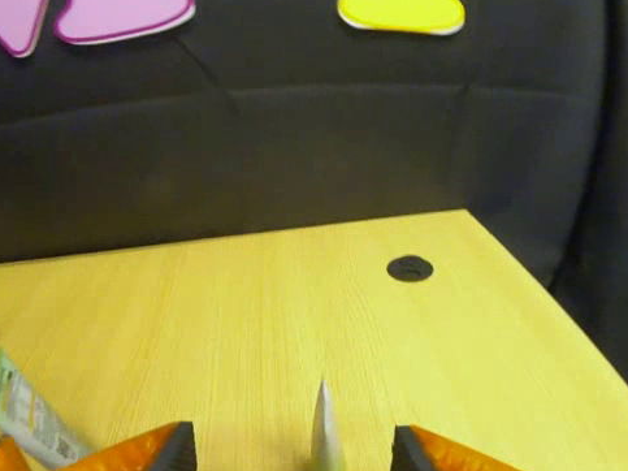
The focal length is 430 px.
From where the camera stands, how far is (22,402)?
0.567 ft

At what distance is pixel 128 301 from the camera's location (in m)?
0.450

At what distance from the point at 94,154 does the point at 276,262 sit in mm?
269

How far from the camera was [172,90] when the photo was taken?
420 mm

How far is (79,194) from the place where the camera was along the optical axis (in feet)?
1.565

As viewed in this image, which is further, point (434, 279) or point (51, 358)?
point (434, 279)

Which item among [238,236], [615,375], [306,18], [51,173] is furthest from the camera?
[238,236]

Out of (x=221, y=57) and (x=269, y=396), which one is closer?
(x=269, y=396)

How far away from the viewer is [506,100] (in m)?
0.512

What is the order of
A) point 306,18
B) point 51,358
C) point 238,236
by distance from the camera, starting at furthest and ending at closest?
point 238,236 → point 306,18 → point 51,358

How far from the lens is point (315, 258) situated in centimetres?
50.9

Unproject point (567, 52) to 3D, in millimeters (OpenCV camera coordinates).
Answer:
(378, -310, 482)

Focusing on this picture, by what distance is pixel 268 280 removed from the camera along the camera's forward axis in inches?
18.64

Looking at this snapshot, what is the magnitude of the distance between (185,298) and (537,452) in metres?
0.391

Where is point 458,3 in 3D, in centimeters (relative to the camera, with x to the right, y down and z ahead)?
(18.2, -32.5, 42.1)

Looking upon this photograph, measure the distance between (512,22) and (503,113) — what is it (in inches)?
5.89

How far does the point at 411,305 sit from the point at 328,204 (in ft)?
0.680

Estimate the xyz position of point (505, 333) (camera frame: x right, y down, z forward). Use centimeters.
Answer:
(18.4, 10.3, 36.1)

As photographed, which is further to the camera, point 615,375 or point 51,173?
point 51,173

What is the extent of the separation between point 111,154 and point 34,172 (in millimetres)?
111

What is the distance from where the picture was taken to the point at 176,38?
1.260 feet

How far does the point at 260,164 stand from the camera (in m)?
0.504

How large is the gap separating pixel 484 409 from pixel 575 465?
9.6cm
